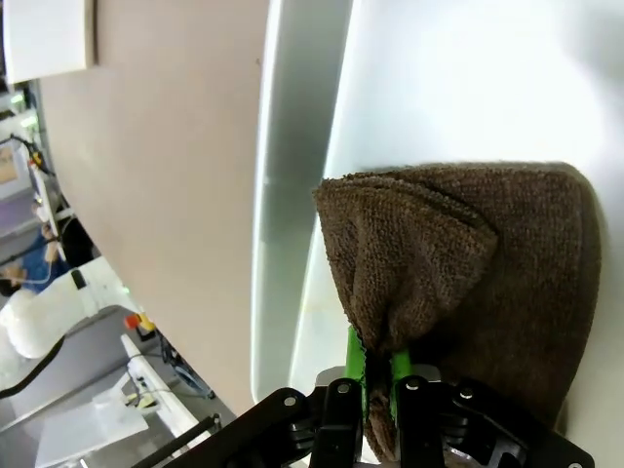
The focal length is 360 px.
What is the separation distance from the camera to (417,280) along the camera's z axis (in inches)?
4.20

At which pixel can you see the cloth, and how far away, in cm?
(468, 264), 9.5 cm

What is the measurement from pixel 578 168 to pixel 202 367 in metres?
0.395

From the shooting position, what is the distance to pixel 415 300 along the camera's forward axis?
0.358ft

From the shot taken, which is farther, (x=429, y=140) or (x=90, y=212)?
(x=90, y=212)

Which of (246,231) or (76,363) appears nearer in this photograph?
(246,231)

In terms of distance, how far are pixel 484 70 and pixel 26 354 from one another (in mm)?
814

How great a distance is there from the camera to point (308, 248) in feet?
0.560

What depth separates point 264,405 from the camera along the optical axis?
3.64 inches

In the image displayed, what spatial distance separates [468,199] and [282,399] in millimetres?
80

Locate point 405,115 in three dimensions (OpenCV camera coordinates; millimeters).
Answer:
(34, -44, 113)

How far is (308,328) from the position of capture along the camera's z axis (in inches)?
7.86

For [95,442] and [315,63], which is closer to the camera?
[315,63]

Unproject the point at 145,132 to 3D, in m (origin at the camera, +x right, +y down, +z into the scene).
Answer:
(-0.126, -0.088, 0.250)

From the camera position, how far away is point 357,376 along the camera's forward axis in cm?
10.5

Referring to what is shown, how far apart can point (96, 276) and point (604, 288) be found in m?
0.823

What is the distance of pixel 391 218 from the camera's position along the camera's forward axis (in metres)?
0.107

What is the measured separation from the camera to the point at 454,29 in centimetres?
8.8
